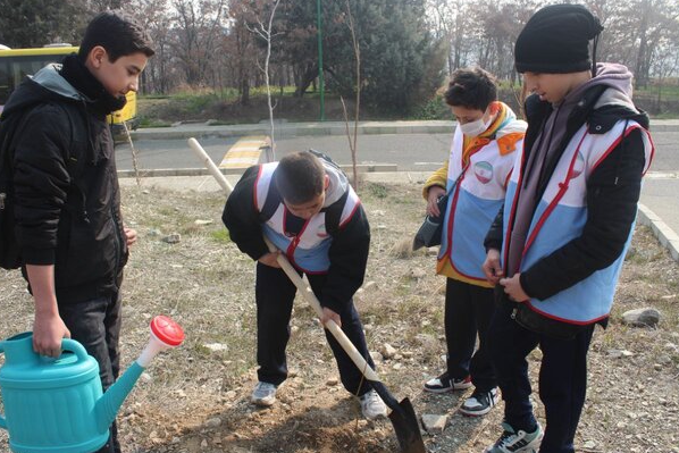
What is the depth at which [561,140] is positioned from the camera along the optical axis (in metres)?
1.86

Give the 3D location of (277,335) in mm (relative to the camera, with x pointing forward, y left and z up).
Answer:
(2679, 271, -477)

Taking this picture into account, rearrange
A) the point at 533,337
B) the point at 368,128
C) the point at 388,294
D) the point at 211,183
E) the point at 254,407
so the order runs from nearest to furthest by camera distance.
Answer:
the point at 533,337 < the point at 254,407 < the point at 388,294 < the point at 211,183 < the point at 368,128

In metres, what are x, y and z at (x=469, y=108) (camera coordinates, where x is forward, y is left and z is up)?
(2.41, -0.51, 0.46)

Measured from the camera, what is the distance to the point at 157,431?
2.63 meters

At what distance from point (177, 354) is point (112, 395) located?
1.57m

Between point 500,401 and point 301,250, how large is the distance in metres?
1.20

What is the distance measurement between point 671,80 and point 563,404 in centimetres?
2091

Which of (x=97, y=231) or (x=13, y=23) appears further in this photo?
(x=13, y=23)

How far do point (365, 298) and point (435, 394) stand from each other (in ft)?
3.78

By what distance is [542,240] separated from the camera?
6.33 feet

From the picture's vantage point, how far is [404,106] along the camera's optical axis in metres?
17.0

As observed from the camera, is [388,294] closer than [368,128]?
Yes

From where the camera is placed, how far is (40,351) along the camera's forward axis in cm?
167

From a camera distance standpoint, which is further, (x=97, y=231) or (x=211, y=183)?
(x=211, y=183)

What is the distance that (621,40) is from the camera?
17.7 metres

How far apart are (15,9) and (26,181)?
62.8ft

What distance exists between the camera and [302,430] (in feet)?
8.56

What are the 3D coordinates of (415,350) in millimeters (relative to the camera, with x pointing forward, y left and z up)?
(3333, -410, -672)

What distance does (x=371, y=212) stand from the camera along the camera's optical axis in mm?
6275

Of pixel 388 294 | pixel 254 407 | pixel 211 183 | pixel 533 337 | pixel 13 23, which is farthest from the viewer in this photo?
pixel 13 23

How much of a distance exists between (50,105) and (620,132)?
5.20ft

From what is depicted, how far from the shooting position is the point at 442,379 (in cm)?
294
